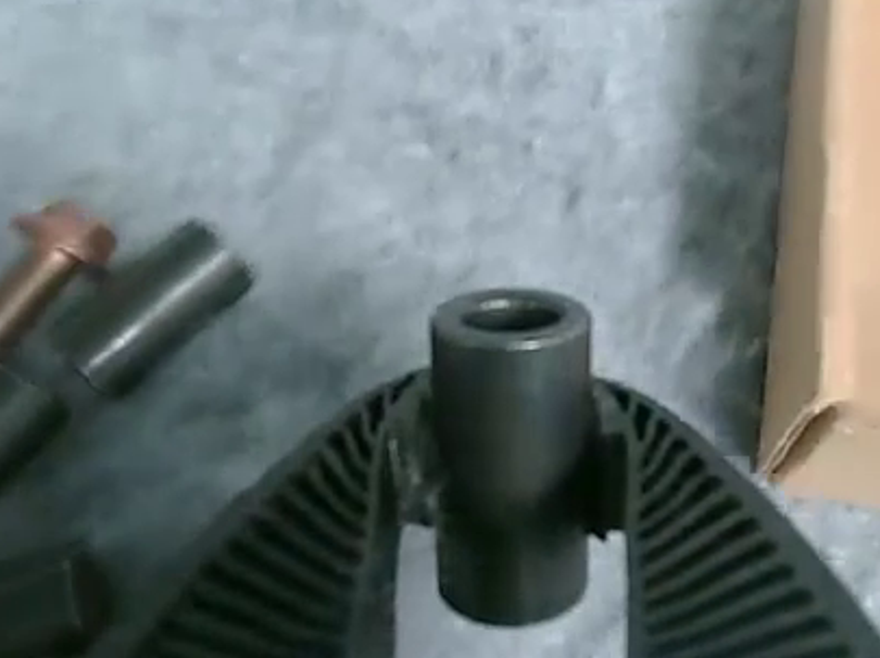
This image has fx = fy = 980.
### Set the gripper width for the dark cylindrical metal sleeve at x=509, y=348: how wide is it in mm? Format: JSON
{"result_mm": 17}

### How long is the dark cylindrical metal sleeve at x=509, y=348 from one end to the other in mm? Format: JSON
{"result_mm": 40}

### Tell me the distance from the camera to the dark cylindrical metal sleeve at x=509, y=348. In mm, please. Format: JSON
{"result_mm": 108}

